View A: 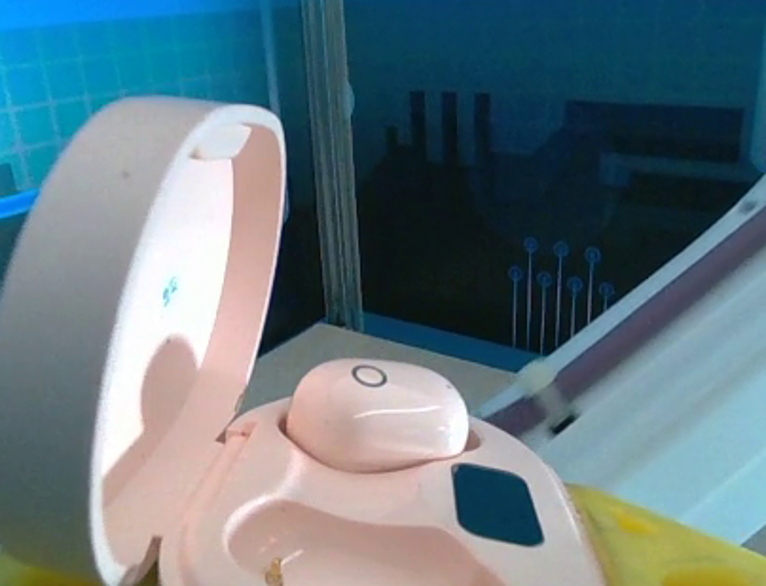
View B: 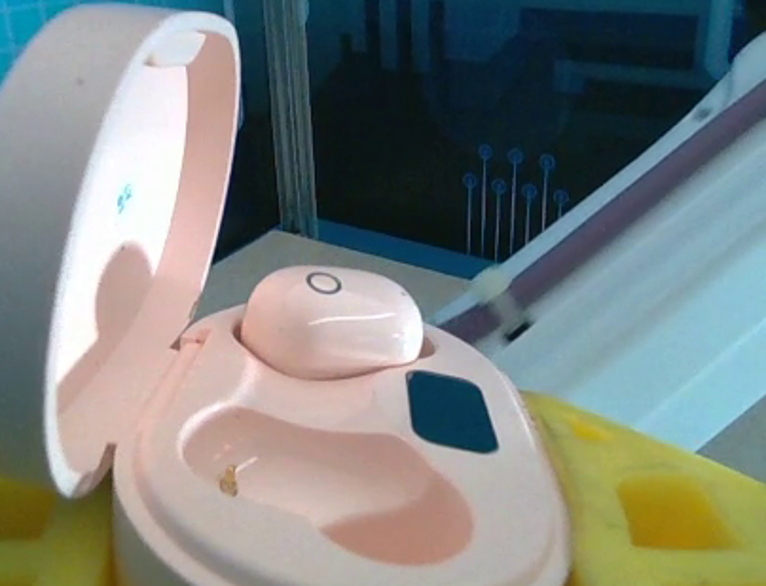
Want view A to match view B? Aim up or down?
Down.

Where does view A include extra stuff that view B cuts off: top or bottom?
Top.

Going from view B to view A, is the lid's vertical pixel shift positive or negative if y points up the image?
Negative.

